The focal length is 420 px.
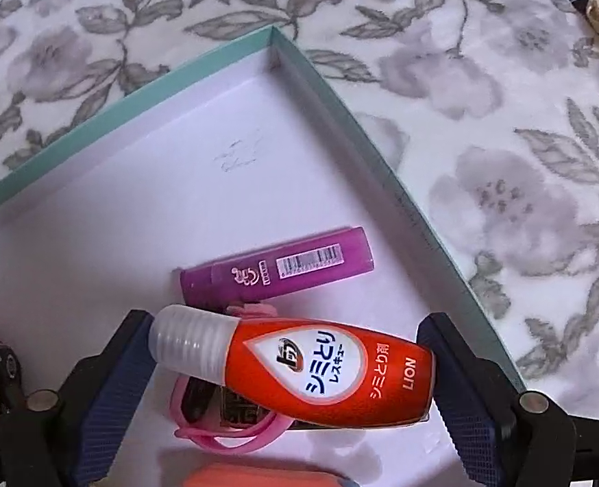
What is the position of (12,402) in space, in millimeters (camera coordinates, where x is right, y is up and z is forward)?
(-130, -77, 152)

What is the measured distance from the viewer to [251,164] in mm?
195

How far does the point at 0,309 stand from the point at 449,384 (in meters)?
0.218

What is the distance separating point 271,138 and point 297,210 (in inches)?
1.55

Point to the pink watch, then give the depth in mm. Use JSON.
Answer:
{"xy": [221, 412], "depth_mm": 152}

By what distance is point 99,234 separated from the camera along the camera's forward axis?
19.2 centimetres

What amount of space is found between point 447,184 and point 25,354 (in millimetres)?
227

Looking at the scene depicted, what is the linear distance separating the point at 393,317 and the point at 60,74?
9.56 inches

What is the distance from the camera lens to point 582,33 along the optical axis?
0.679 feet

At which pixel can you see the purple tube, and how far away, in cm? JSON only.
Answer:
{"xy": [276, 268], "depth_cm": 17.0}

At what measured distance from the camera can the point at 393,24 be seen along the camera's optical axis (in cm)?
21.5

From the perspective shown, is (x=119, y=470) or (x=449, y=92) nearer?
(x=119, y=470)

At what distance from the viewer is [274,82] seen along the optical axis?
206 mm

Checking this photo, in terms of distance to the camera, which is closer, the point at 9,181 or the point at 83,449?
the point at 83,449

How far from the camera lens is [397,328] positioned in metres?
0.173

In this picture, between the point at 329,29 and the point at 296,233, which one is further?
the point at 329,29

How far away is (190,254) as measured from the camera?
0.187 metres

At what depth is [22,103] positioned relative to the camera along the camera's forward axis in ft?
0.726

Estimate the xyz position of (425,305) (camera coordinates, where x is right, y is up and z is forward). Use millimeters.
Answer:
(54, -27, 173)
